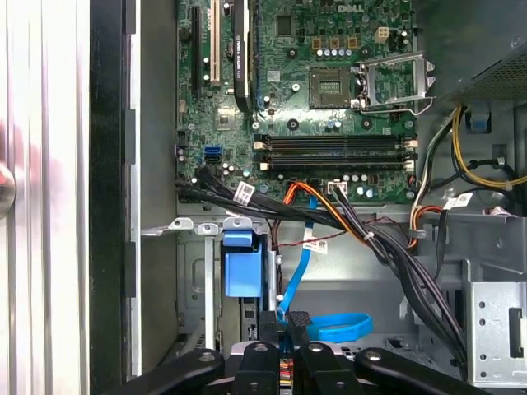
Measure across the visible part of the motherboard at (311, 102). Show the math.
Real size ≈ 22.7 cm
Edge pixels: (177, 102), (405, 102)
Size in the image = 405 − 177 = 228 px
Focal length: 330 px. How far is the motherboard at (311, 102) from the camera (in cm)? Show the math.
Distance from the camera = focal length × real size ÷ size in the image = 330 × 22.7 ÷ 228 = 32.9 cm
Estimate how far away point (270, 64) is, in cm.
34.1
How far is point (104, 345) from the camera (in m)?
0.18
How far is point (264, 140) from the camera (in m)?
0.32
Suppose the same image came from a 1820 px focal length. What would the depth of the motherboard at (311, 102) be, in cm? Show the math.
Distance from the camera = focal length × real size ÷ size in the image = 1820 × 22.7 ÷ 228 = 181.2 cm
